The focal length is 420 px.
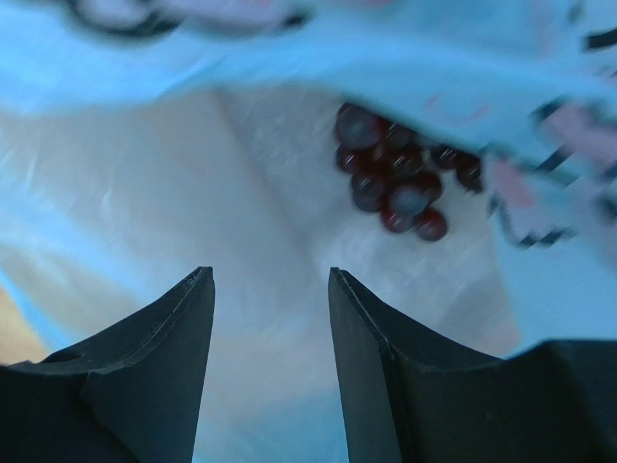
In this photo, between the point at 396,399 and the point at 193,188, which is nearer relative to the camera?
the point at 396,399

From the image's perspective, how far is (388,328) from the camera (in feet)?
0.301

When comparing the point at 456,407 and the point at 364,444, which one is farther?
the point at 364,444

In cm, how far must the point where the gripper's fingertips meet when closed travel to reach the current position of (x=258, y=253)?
11.4

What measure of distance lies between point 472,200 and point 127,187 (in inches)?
8.28

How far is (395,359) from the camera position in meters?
0.072

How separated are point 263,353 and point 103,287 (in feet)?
0.379

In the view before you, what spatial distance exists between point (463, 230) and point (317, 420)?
16.7 centimetres

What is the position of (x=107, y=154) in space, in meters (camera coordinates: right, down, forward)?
(-0.119, -0.045, 0.235)

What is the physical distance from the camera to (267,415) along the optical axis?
29.6 cm

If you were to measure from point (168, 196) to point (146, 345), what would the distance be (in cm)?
18.1

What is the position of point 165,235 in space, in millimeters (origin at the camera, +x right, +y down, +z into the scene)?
(-90, 2, 252)

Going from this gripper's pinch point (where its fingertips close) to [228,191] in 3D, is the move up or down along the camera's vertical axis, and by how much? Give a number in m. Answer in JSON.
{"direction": "up", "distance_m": 0.041}

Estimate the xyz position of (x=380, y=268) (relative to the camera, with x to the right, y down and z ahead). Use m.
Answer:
(0.045, 0.024, 0.272)

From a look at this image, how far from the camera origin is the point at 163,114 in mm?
231

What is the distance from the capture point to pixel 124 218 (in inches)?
9.71

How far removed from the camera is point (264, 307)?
272mm

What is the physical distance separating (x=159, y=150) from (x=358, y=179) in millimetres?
117

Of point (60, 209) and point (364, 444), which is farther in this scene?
point (60, 209)

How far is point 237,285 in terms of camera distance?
0.266m

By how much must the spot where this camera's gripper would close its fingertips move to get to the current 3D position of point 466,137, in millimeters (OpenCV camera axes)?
(86, -60, 48)

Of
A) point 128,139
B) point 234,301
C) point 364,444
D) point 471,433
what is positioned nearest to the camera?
point 471,433

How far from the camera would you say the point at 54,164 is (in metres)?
0.233

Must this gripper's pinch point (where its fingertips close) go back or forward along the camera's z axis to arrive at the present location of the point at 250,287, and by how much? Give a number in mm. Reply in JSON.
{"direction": "forward", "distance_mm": 119}

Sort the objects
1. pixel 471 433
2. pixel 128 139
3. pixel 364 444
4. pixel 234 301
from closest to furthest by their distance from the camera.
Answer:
pixel 471 433 < pixel 364 444 < pixel 128 139 < pixel 234 301

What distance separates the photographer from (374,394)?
8.4 cm

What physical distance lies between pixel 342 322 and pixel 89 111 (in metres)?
0.198
